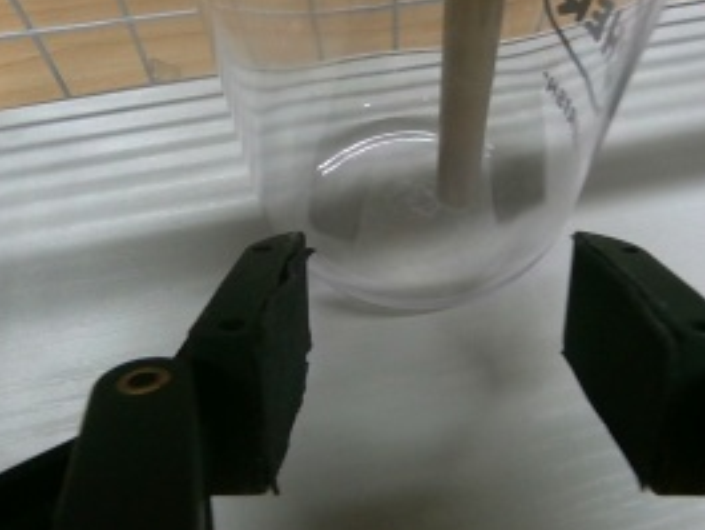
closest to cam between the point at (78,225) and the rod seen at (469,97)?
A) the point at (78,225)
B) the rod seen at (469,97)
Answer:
B
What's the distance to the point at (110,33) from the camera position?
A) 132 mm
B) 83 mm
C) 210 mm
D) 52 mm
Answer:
C
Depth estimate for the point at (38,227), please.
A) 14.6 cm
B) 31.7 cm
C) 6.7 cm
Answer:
A
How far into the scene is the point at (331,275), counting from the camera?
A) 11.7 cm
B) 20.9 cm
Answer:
A
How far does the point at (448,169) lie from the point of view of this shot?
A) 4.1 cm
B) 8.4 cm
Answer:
B
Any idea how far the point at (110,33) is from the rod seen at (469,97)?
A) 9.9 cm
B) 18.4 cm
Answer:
B
